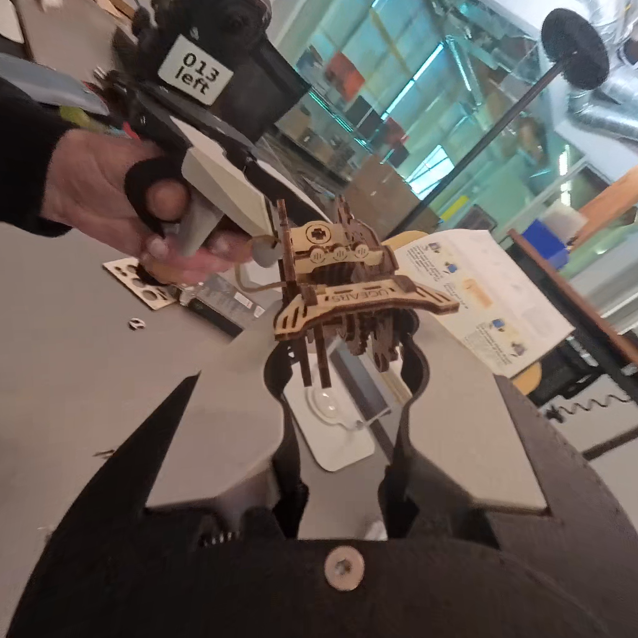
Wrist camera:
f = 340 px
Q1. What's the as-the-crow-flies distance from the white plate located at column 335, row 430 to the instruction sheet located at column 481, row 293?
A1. 0.345 m

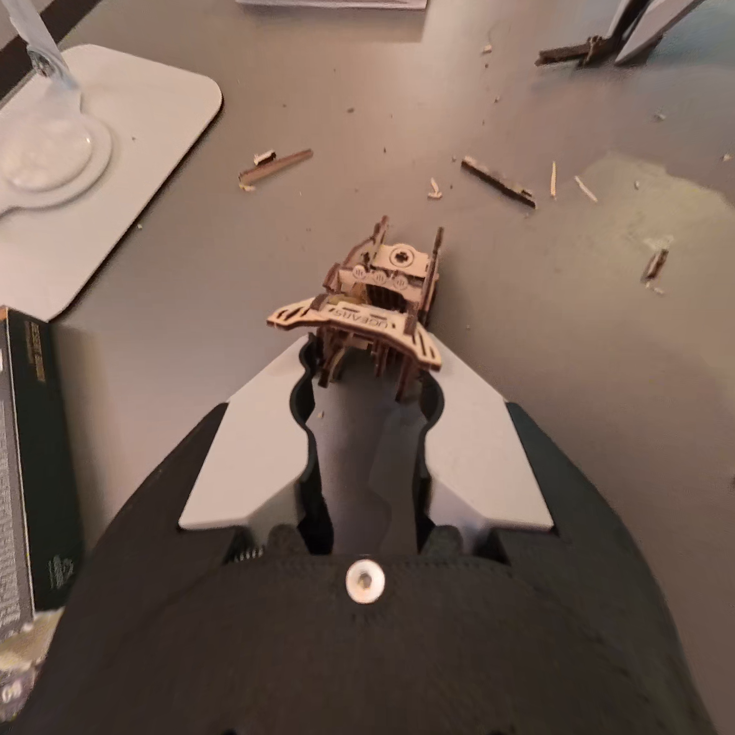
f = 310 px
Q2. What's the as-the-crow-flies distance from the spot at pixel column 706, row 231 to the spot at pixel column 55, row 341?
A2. 0.389 m

